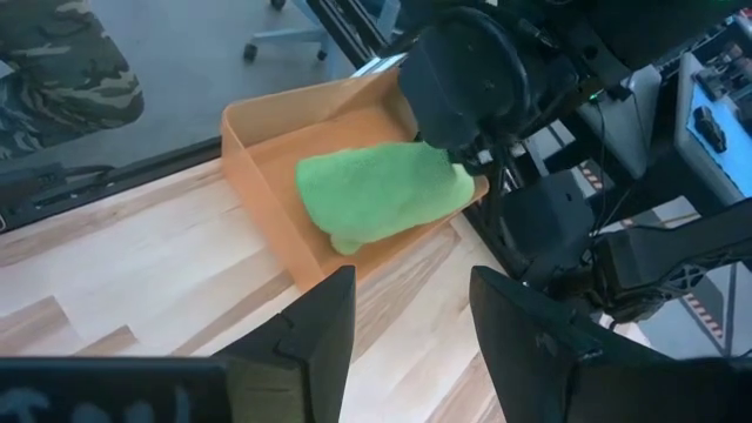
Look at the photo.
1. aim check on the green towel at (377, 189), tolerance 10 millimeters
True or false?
false
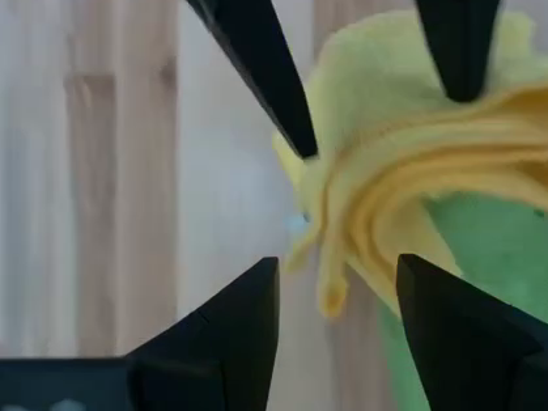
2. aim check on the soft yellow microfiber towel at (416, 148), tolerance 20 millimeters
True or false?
false
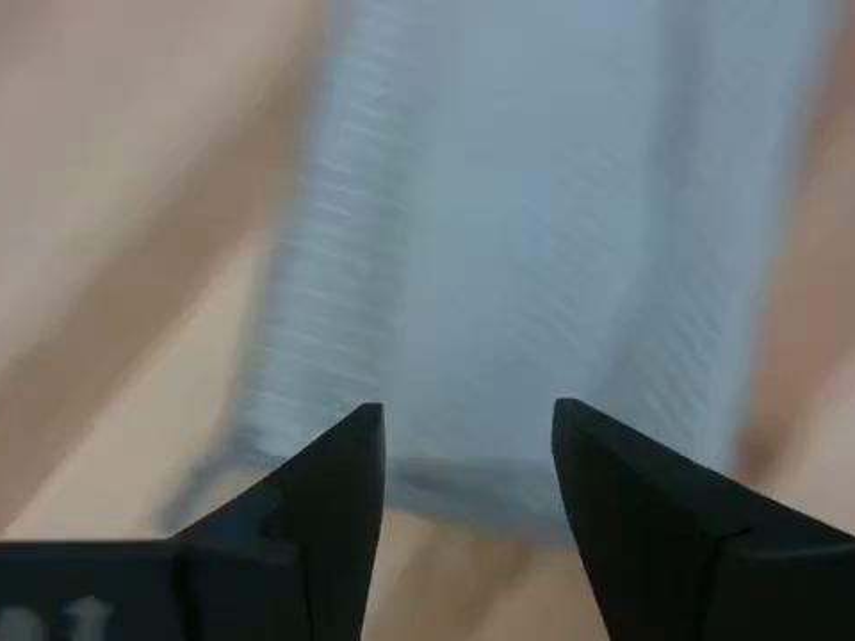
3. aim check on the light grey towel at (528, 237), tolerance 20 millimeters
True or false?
false
